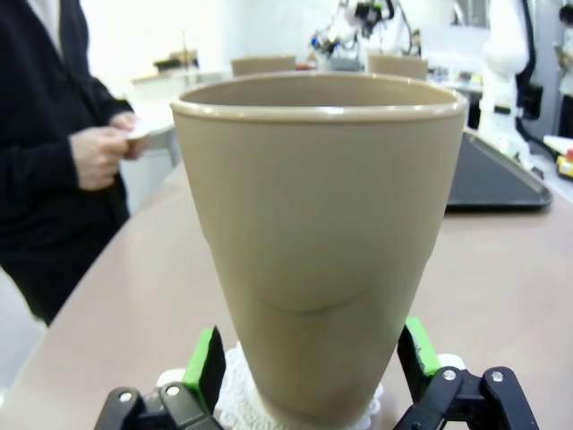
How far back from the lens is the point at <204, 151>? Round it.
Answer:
Its depth is about 0.07m.
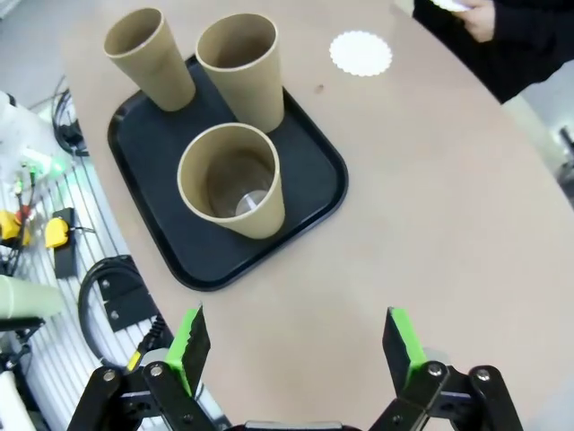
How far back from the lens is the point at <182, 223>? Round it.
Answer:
Its depth is about 0.42m.
